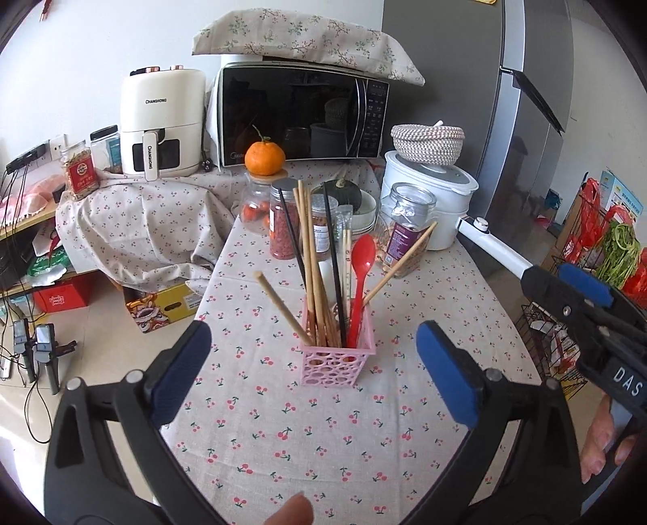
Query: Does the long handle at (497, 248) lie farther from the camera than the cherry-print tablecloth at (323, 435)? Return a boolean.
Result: True
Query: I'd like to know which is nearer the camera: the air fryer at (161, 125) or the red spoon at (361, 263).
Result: The red spoon.
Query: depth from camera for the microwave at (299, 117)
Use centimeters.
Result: 53.9 cm.
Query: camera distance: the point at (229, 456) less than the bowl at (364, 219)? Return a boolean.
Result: True
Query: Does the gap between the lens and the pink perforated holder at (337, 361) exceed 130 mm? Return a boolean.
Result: True
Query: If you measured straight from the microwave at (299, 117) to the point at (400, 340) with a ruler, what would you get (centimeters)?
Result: 52.8 cm.
